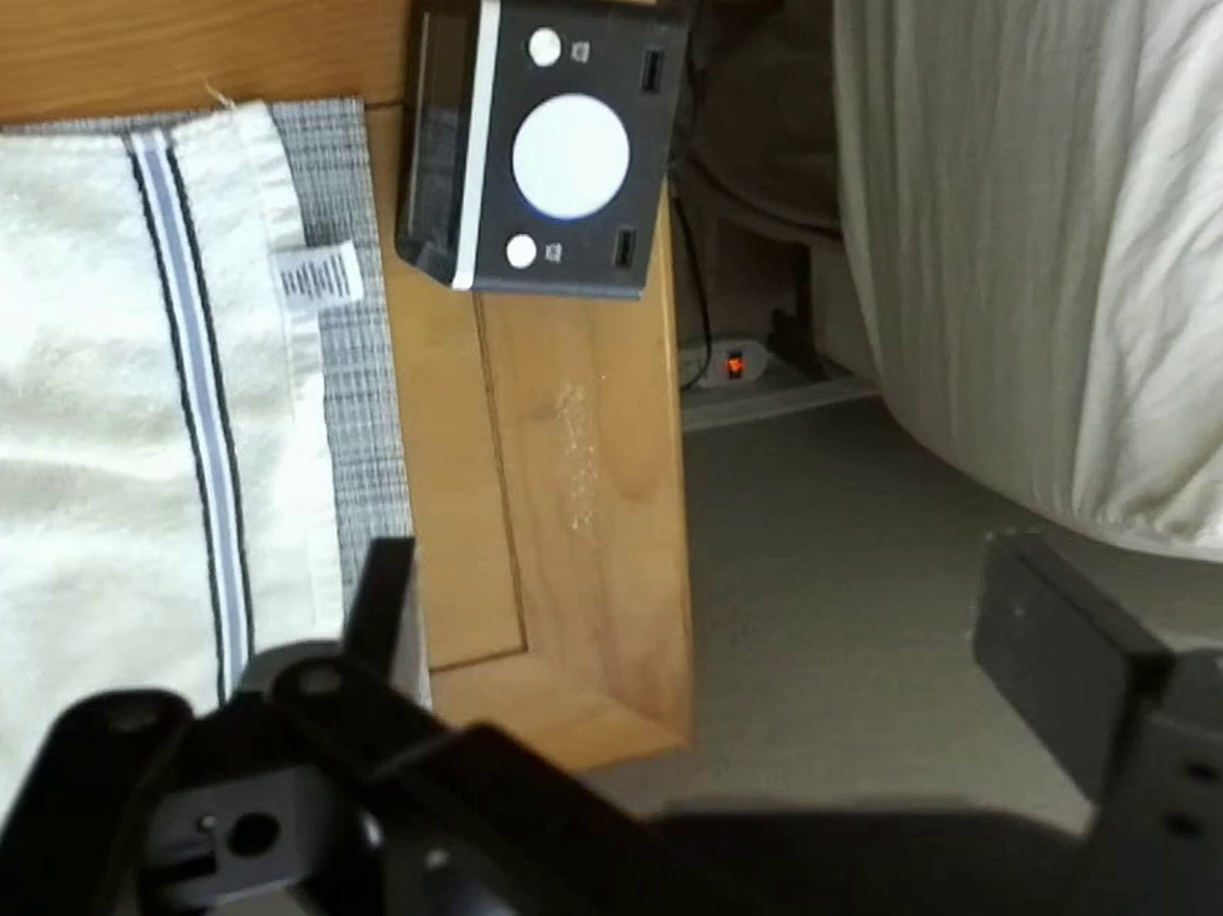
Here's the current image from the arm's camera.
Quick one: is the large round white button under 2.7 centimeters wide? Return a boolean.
false
